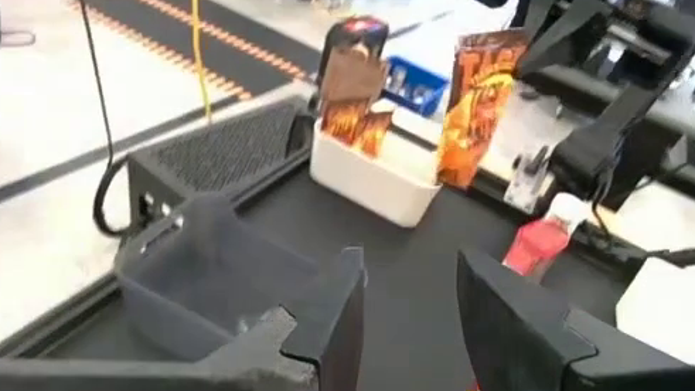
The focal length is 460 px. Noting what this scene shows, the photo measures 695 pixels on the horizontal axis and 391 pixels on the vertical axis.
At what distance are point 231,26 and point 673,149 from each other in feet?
10.41

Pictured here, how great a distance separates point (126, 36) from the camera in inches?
113.75

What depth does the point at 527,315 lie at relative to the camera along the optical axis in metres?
0.07

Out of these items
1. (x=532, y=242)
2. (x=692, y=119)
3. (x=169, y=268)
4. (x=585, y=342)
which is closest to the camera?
(x=585, y=342)

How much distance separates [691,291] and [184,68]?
274.1 cm

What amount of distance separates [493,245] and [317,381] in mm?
645

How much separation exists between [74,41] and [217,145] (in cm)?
206.2

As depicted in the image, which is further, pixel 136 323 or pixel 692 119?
pixel 692 119

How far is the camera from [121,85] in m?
2.44

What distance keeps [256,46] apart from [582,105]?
2.71m

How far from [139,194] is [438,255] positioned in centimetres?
79.5

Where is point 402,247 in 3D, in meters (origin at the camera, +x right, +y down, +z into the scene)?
(0.075, 0.070, 0.617)

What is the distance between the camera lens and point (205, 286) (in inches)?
19.21

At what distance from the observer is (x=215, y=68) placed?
283.5cm

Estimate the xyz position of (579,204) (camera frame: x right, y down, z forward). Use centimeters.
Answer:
(31.6, 1.3, 60.9)

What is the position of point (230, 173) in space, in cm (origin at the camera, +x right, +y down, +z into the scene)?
(-27.5, -5.1, 109.3)

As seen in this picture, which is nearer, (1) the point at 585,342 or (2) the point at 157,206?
(1) the point at 585,342

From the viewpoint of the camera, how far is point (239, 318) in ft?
1.54

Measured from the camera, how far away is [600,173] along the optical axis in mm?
641

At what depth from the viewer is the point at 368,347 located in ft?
1.57

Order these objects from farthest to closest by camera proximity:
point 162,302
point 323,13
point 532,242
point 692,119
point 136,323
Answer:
1. point 323,13
2. point 692,119
3. point 532,242
4. point 136,323
5. point 162,302

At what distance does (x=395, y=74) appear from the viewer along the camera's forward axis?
3164 mm
